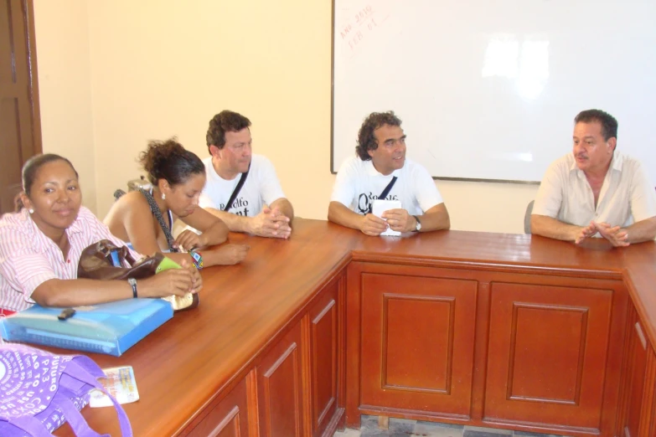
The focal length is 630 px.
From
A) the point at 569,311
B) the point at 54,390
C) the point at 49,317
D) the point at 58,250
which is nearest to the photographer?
the point at 54,390

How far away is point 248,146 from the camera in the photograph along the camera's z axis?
3193 millimetres

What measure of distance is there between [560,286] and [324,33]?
248 centimetres

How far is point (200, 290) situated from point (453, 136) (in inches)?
99.0

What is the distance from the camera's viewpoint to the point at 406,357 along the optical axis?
8.63ft

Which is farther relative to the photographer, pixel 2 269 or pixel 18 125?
pixel 18 125

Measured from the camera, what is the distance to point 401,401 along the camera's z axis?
2670mm

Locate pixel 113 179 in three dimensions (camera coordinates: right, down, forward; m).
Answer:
(-1.62, -0.29, 4.78)

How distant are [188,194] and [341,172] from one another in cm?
105

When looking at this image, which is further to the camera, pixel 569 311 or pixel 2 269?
pixel 569 311

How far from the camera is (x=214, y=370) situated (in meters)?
1.44

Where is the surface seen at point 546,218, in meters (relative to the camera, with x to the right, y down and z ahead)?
(1.01, 0.00, 2.92)

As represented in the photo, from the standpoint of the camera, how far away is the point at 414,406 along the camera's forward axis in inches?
105

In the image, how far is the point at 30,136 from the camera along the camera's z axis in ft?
13.4

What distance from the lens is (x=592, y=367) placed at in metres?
2.46

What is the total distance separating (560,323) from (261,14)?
2891mm

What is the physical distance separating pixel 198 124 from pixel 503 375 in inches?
114

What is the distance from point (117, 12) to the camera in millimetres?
4539

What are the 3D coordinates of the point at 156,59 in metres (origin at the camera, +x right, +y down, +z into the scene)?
(-1.23, -1.14, 4.54)

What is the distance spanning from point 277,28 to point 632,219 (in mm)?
2542

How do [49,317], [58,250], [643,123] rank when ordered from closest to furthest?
[49,317] < [58,250] < [643,123]

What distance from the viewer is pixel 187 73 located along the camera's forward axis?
4.49 meters

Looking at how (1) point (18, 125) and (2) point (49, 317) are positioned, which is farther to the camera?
(1) point (18, 125)
